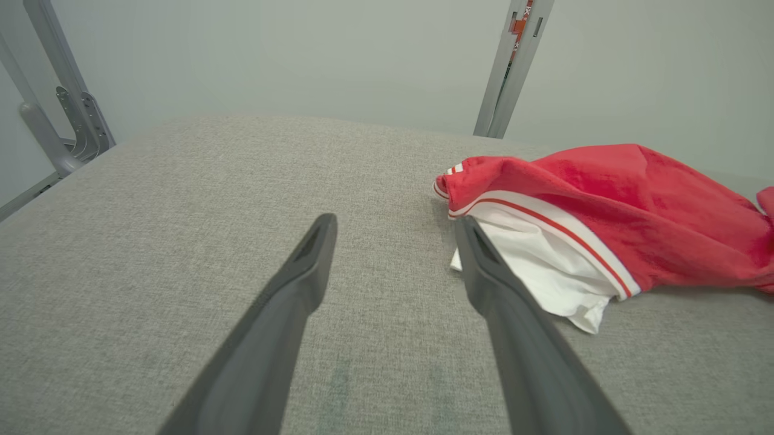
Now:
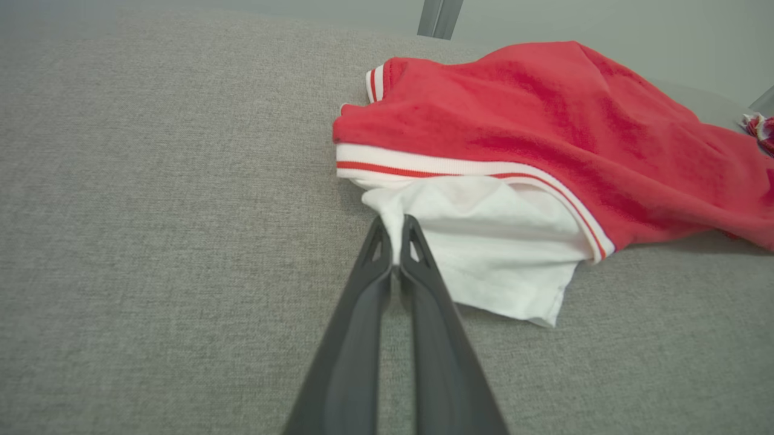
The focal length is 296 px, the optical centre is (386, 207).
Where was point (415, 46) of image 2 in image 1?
[483, 147]
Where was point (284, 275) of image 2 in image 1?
[401, 331]
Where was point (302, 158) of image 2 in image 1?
[405, 237]
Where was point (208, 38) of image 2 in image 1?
[325, 142]
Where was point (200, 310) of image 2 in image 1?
[338, 353]
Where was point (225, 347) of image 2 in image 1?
[359, 386]
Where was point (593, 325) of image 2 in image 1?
[680, 403]
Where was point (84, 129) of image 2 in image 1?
[245, 206]
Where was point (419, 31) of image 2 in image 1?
[475, 132]
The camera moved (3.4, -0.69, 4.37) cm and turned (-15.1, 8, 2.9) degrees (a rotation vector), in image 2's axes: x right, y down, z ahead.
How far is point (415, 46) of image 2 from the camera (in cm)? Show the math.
Match in image 1: (483, 147)
Lens distortion: small
With the camera's turn undone = (483, 147) rotated by (15.1, -8, -2.9) degrees = (440, 59)
Parallax in x = 440 - 415 = 25 px
Pixels from centre = 440 - 386 = 54 px
Depth = (focal length * move right - pixels from centre * move ahead) / parallax = (296 * 3.4 - 54 * 4.37) / 25 = (1006.4 - 235.98) / 25 = 770.42 / 25 = 30.8 cm
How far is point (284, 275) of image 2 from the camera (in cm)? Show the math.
Match in image 1: (401, 331)
Lens distortion: small
With the camera's turn undone = (401, 331) rotated by (15.1, -8, -2.9) degrees = (364, 247)
Parallax in x = 364 - 284 = 80 px
Pixels from centre = 364 - 386 = -22 px
Depth = (focal length * move right - pixels from centre * move ahead) / parallax = (296 * 3.4 - (-22) * 4.37) / 80 = (1006.4 - (-96.14)) / 80 = 1102.54 / 80 = 13.8 cm
